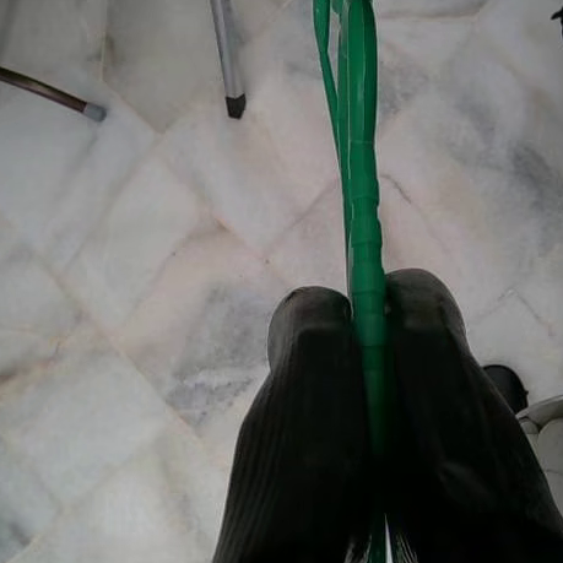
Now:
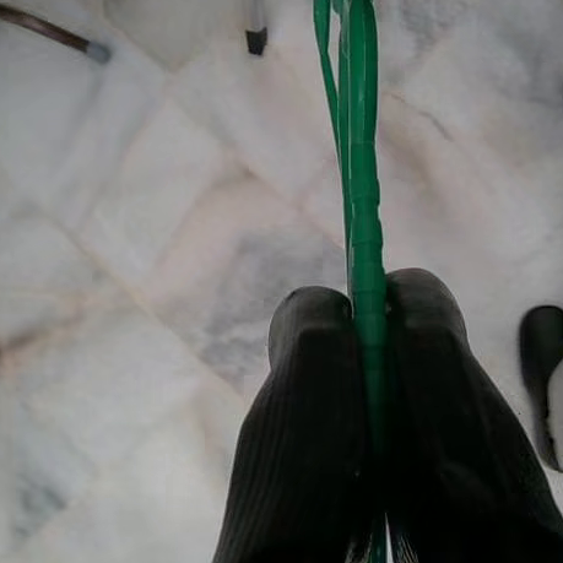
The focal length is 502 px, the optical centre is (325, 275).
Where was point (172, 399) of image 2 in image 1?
[137, 440]
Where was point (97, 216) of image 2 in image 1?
[82, 261]
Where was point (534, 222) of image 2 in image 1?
[486, 283]
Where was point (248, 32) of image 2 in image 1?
[227, 98]
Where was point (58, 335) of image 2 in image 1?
[37, 372]
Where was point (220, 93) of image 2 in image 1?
[200, 152]
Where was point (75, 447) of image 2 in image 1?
[43, 483]
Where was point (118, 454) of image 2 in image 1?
[83, 492]
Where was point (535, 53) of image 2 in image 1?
[490, 124]
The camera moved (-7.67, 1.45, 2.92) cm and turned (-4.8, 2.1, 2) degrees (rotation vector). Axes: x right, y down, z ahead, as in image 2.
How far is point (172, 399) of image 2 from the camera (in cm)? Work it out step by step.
Same point in image 1: (137, 440)
Lens distortion: small
Without the rotation = (137, 440) rotated by (4.8, -2.1, -2) degrees = (126, 403)
Shift in x = 126 − 172 = -46 px
Pixels from centre = 126 − 325 = -199 px
Depth = (focal length × move right − pixels from centre × move ahead) ÷ shift = (502 × (-7.67) − (-199) × 2.92) ÷ (-46) = (-3850.34 − (-581.08)) ÷ (-46) = -3269.26 ÷ (-46) = 71.1 cm
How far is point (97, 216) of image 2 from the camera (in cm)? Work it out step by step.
Same point in image 1: (82, 261)
Lens distortion: small
Without the rotation = (82, 261) rotated by (4.8, -2.1, -2) degrees = (56, 227)
Shift in x = 56 − 97 = -41 px
Pixels from centre = 56 − 325 = -269 px
Depth = (focal length × move right − pixels from centre × move ahead) ÷ shift = (502 × (-7.67) − (-269) × 2.92) ÷ (-41) = (-3850.34 − (-785.48)) ÷ (-41) = -3064.86 ÷ (-41) = 74.8 cm
